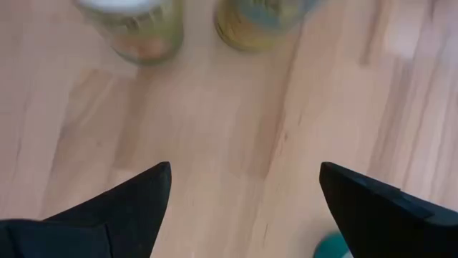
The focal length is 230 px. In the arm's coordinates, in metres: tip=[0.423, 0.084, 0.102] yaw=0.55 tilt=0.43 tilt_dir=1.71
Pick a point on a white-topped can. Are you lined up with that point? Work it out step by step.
White-topped can: at (132, 24)
Going straight down, the gripper lands at: (217, 154)
Error right in the image ≈ -0.059 m
Error up in the image ≈ 0.075 m
Image right, in the arm's axes = (cos(yaw), sin(yaw)) = (cos(0.55), sin(0.55)) = (0.853, 0.523)
Image up, in the arm's axes = (-sin(yaw), cos(yaw)) = (-0.523, 0.853)
Move = error right × image right + error up × image up = -0.059 × (0.853, 0.523) + 0.075 × (-0.523, 0.853) = (-0.090, 0.033) m
Target = tip + move = (0.423, 0.084) + (-0.090, 0.033) = (0.333, 0.117) m
Distance to move = √((-0.090)² + 0.033²) = 0.096 m
Lined up (within 0.02 m)? 0.096 ≥ 0.02, so no
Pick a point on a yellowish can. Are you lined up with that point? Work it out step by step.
Yellowish can: at (261, 21)
Going straight down, the gripper lands at: (217, 154)
Error right in the image ≈ 0.021 m
Error up in the image ≈ 0.095 m
Image right, in the arm's axes = (cos(yaw), sin(yaw)) = (cos(0.55), sin(0.55)) = (0.853, 0.523)
Image up, in the arm's axes = (-sin(yaw), cos(yaw)) = (-0.523, 0.853)
Move = error right × image right + error up × image up = 0.021 × (0.853, 0.523) + 0.095 × (-0.523, 0.853) = (-0.032, 0.092) m
Target = tip + move = (0.423, 0.084) + (-0.032, 0.092) = (0.391, 0.176) m
Distance to move = √((-0.032)² + 0.092²) = 0.097 m
Lined up (within 0.02 m)? 0.097 ≥ 0.02, so no
